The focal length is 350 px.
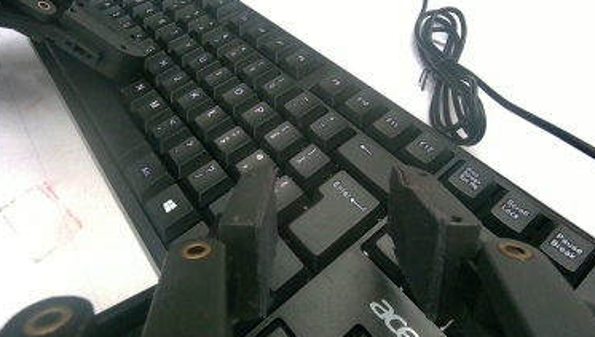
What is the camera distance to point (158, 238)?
139 mm

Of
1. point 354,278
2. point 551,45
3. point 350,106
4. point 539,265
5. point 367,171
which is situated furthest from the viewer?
point 551,45

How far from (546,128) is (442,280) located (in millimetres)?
89

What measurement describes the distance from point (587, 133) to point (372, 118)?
114 millimetres

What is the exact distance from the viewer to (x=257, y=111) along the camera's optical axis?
0.555 feet

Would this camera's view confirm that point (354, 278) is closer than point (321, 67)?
Yes

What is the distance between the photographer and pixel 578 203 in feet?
0.49

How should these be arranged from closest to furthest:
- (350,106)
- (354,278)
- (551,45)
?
(354,278), (350,106), (551,45)

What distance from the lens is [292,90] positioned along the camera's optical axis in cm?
17.6

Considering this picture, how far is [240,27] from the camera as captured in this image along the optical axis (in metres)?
0.21

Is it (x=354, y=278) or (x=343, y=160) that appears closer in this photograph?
(x=354, y=278)

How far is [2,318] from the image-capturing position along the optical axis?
13.9 cm

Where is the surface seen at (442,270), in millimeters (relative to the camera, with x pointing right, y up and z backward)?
(31, -22, -72)

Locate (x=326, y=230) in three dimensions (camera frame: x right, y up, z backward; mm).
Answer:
(11, -23, -129)

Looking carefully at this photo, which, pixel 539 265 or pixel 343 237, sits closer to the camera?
pixel 539 265

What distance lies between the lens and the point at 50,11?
173 mm

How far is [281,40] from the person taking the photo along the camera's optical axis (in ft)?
0.66

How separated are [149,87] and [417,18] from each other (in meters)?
0.19

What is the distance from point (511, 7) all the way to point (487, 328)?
0.863ft

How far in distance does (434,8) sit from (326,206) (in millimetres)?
198

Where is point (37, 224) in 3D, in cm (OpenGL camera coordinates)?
(-12.4, -2.7, -16.5)

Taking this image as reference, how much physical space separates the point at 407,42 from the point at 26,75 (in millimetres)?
260

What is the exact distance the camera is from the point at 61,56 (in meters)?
0.22
